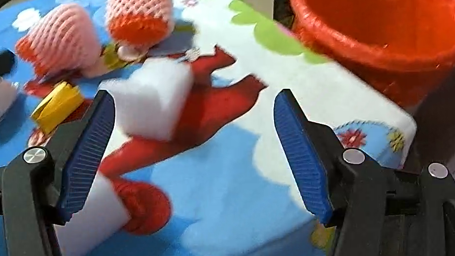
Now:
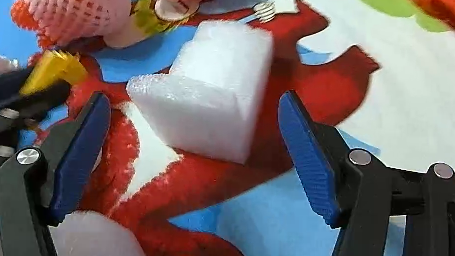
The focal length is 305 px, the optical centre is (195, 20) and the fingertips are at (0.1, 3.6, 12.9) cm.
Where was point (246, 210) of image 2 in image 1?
[169, 169]
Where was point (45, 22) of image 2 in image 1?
[42, 56]
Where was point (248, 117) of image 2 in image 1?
[173, 116]
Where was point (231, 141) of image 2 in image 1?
[162, 130]
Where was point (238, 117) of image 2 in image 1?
[167, 116]
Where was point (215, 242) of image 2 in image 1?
[149, 188]
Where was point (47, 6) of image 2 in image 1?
[45, 45]
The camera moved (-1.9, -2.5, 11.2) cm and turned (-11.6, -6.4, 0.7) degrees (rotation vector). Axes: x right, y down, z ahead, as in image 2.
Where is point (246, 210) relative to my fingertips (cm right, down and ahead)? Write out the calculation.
Match in image 1: (169, 169)
Lens distortion: too large to triangulate
Estimated depth ≈ 13.2 cm
Right of the camera ≈ 2.6 cm
Down from the camera ≈ 9.7 cm
From the fingertips = (right, down, depth) − fingertips = (2.6, 9.7, 13.2) − (0.1, 3.6, 12.9) = (2.5, 6.1, 0.3) cm
Between the fingers? no
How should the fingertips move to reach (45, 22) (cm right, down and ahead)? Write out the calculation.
Match in image 1: (42, 56)
Lens distortion: too large to triangulate
Estimated depth ≈ 22.3 cm
Right of the camera ≈ -12.0 cm
Down from the camera ≈ 0.2 cm
From the fingertips = (right, down, depth) − fingertips = (-12.0, 0.2, 22.3) − (0.1, 3.6, 12.9) = (-12.1, -3.4, 9.4) cm
Between the fingers? no
